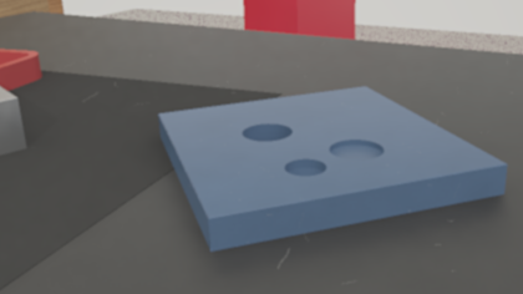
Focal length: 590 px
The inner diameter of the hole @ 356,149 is 28 mm.
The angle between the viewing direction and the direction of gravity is 68°.
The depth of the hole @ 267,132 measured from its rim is 10 mm.
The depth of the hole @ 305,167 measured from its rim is 5 mm.
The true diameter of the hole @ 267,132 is 29 mm.
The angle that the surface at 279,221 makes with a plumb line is 0°.
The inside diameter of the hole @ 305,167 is 20 mm.
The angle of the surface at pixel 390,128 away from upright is 90°.
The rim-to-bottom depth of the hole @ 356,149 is 3 mm.
